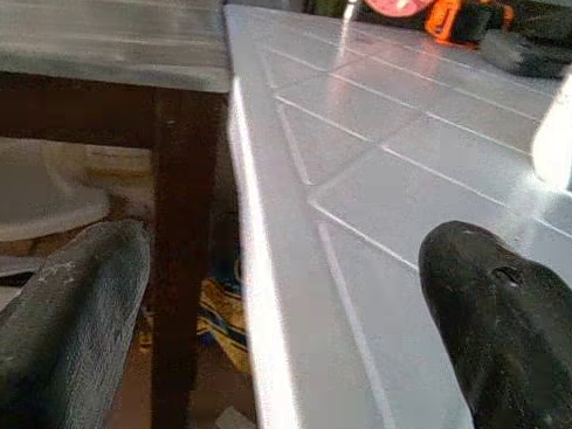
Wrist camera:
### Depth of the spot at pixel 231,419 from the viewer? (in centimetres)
91.2 centimetres from the camera.

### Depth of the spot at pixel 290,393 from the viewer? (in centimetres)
15.3 centimetres from the camera.

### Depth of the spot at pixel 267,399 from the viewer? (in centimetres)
16.7 centimetres from the camera.

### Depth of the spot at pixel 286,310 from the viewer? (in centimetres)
18.4 centimetres from the camera.

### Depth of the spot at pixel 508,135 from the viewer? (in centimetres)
40.2 centimetres from the camera.

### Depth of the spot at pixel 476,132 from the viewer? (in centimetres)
39.3 centimetres from the camera.

